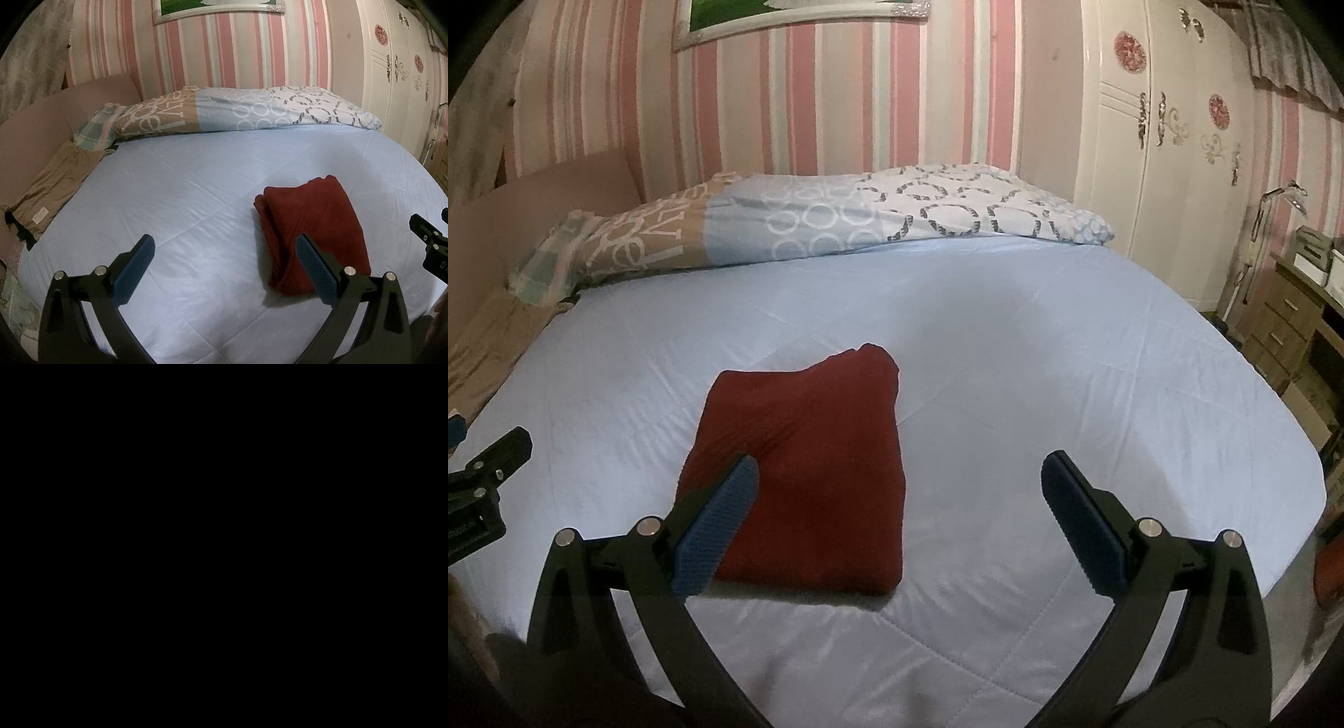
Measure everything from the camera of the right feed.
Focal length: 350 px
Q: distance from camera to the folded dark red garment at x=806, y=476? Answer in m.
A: about 0.26 m
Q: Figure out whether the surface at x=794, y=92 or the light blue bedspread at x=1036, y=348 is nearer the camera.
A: the light blue bedspread at x=1036, y=348
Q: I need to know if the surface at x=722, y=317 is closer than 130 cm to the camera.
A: yes
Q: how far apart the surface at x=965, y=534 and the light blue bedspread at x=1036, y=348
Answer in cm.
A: about 34 cm
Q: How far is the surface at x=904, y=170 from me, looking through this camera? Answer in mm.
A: about 1326 mm
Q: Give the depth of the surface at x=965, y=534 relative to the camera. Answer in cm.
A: about 28 cm
